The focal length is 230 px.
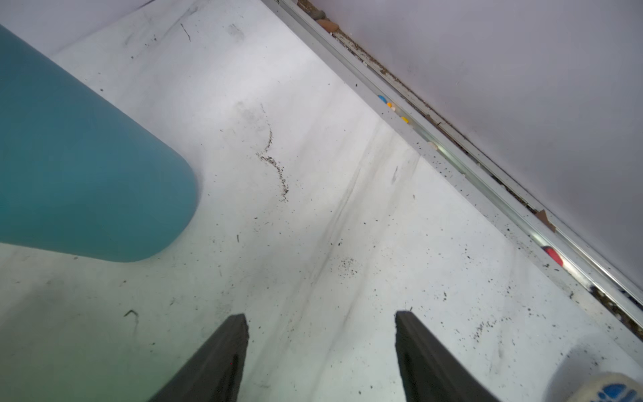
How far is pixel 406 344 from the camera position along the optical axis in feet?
0.276

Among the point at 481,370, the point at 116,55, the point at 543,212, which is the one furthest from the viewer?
the point at 116,55

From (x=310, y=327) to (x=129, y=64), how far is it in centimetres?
35.3

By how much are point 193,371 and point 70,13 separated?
433 mm

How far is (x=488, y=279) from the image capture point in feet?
0.562

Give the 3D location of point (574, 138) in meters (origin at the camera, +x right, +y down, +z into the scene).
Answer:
(0.203, -0.042, 0.177)

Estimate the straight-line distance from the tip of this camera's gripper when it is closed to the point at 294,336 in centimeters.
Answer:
8.8

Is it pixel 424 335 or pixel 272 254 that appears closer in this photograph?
pixel 424 335

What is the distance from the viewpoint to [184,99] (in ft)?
0.836

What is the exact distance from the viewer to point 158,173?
0.160 m

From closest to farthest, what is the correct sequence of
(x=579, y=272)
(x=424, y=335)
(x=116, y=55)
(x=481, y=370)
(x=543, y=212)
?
(x=424, y=335) < (x=481, y=370) < (x=579, y=272) < (x=543, y=212) < (x=116, y=55)

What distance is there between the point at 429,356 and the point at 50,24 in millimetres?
483

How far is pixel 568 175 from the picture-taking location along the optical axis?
196 mm

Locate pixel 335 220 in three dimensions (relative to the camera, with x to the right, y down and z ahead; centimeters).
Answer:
(1.6, 2.0, 19.6)

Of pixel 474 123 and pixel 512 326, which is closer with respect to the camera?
pixel 512 326

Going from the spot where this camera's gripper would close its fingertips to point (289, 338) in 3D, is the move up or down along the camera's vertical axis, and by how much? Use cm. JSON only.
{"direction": "down", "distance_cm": 4.8}

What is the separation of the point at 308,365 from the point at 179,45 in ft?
1.184

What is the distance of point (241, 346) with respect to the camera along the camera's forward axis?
0.317ft

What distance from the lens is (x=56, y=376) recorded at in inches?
6.70

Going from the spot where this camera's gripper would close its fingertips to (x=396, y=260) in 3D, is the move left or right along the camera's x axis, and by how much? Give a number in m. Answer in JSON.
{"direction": "right", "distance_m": 0.063}

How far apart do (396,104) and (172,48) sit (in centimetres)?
28.5

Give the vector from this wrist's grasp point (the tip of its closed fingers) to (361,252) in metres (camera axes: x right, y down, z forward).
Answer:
(0.036, -0.008, 0.090)

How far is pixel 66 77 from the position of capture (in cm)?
11.3

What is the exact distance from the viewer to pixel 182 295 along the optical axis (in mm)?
184

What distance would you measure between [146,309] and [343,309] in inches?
6.25

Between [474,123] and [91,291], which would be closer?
[91,291]

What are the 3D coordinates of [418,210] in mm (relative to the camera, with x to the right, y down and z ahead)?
(87, 11, 193)
